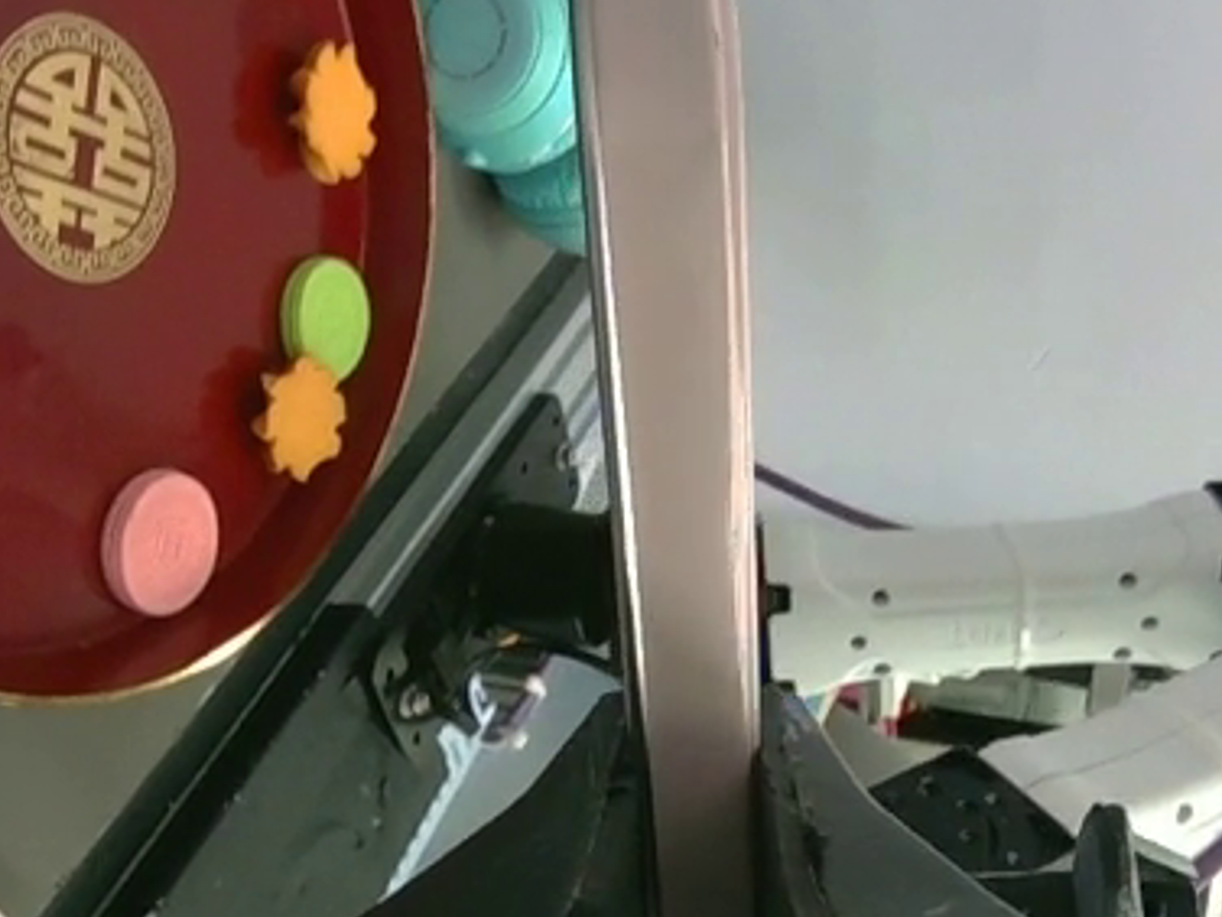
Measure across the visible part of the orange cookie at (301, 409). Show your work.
Actual size ≈ 4.0 cm
Edge pixels: (290, 475), (311, 359)
Size in the image = √((311 - 290)² + (475 - 359)²) = 118 px
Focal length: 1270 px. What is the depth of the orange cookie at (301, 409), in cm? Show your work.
Distance from the camera = focal length × actual size / size in the image = 1270 × 4.0 / 118 = 43.1 cm
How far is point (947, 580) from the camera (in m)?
0.52
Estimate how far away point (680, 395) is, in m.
0.11
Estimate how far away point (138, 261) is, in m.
0.37
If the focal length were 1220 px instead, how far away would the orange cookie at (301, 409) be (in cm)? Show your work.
Distance from the camera = focal length × actual size / size in the image = 1220 × 4.0 / 118 = 41.4 cm
